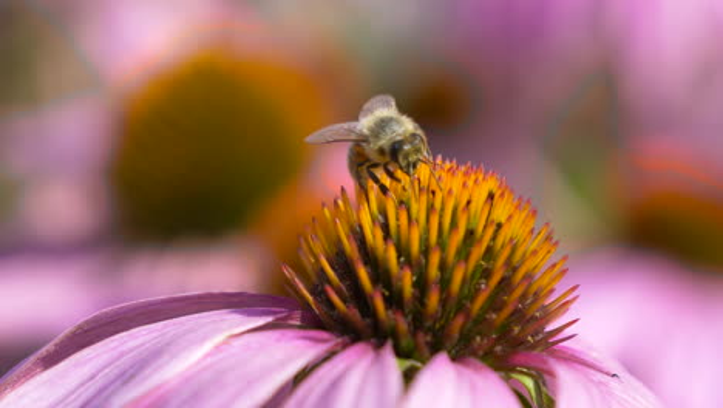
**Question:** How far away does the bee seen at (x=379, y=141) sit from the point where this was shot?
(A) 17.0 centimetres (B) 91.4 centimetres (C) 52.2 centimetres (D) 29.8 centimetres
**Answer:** (A) 17.0 centimetres

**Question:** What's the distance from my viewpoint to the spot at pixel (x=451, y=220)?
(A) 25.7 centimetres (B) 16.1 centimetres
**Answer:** (B) 16.1 centimetres

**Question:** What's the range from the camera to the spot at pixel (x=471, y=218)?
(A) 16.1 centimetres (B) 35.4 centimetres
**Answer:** (A) 16.1 centimetres

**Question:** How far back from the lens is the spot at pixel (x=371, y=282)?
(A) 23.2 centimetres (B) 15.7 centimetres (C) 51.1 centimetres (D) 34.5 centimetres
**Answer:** (B) 15.7 centimetres

